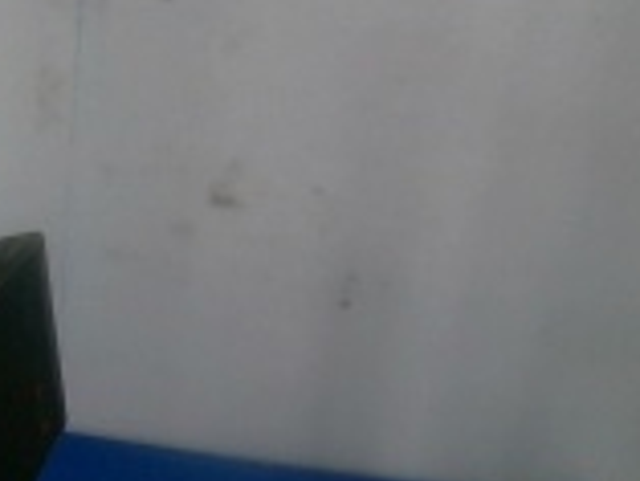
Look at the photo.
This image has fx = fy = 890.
The picture puts the point at (x=332, y=14) at a depth of 0.21 meters.
In this image, the depth of the point at (x=55, y=50) is roughly 0.22 meters.
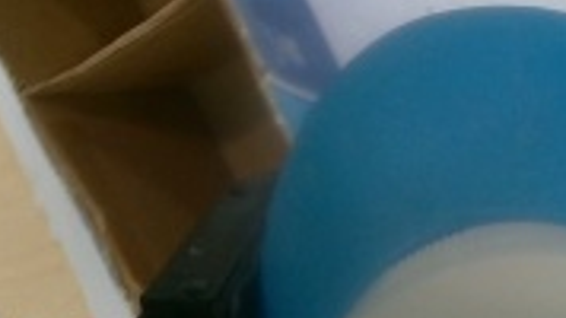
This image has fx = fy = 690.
The picture puts the point at (x=106, y=106) at a depth of 0.36 meters.
In this image, the depth of the point at (x=119, y=65) is roughly 0.33 meters.
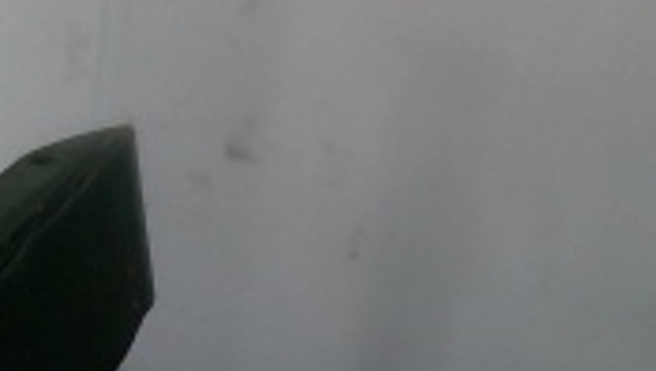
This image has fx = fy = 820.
The picture puts the point at (x=492, y=324) at a depth of 0.23 meters.
In this image, the depth of the point at (x=560, y=361) is roughly 0.23 meters.
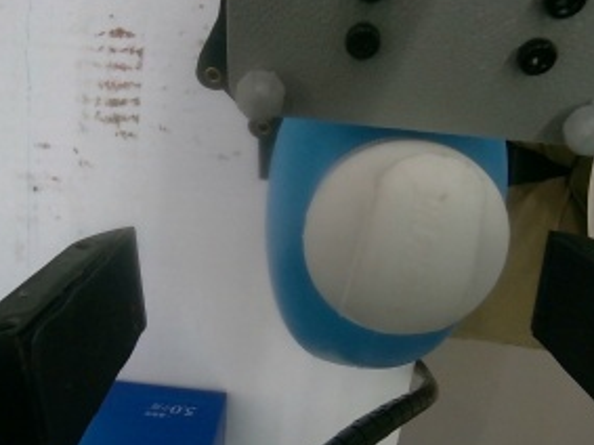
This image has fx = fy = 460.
The picture puts the grey three-cornered plate at (x=454, y=47) at a depth of 0.09 meters.
In this image, the depth of the point at (x=401, y=91) is roughly 0.09 meters.
